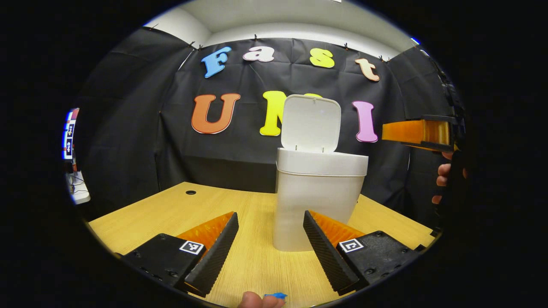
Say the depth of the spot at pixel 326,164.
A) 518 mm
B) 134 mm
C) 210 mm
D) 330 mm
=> C)
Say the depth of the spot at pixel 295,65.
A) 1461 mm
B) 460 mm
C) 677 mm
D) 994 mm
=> C)
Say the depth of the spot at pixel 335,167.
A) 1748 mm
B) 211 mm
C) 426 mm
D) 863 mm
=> B)
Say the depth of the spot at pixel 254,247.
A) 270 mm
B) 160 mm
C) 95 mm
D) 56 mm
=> A)
